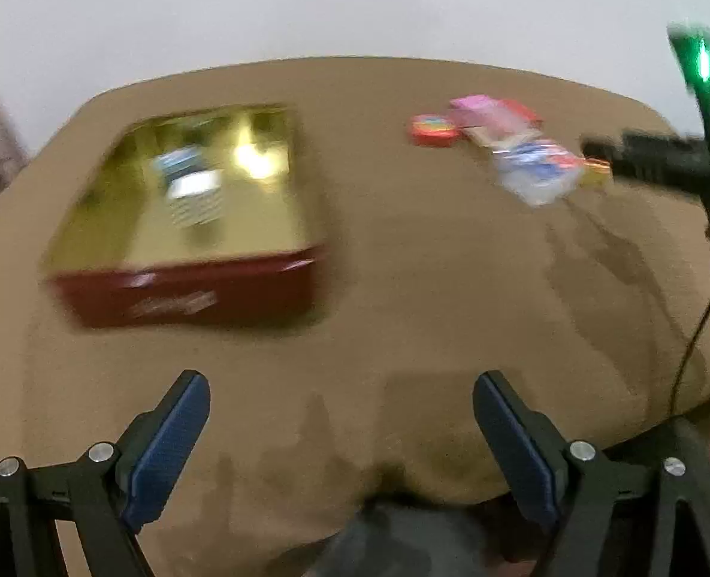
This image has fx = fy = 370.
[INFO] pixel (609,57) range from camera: 49.6 cm
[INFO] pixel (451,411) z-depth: 21.1 cm
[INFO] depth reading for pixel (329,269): 27.3 cm
